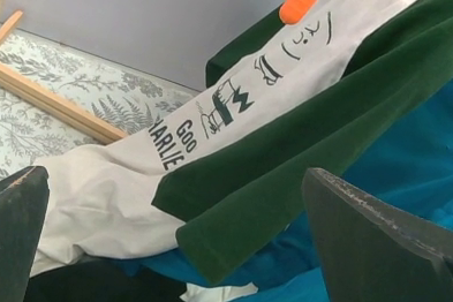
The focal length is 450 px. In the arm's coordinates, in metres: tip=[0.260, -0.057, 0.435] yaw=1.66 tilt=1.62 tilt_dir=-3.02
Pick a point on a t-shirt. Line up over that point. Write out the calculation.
T-shirt: pixel (204, 182)
Spot straight below the gripper: below the image
Offset right in the image: about 0.133 m
Offset up in the image: about 0.153 m
Image right, in the arm's axes = (cos(yaw), sin(yaw)) = (cos(1.66), sin(1.66)) = (-0.089, 0.996)
Image up, in the arm's axes = (-sin(yaw), cos(yaw)) = (-0.996, -0.089)
Move = offset right * image right + offset up * image up = 0.133 * (-0.089, 0.996) + 0.153 * (-0.996, -0.089) = (-0.164, 0.119) m
Goal = tip + move = (0.260, -0.057) + (-0.164, 0.119) = (0.096, 0.062) m
Length of the move = sqrt((-0.164)^2 + 0.119^2) = 0.203 m
Lined up before the move (within 0.02 m)? 0.203 >= 0.02, so no
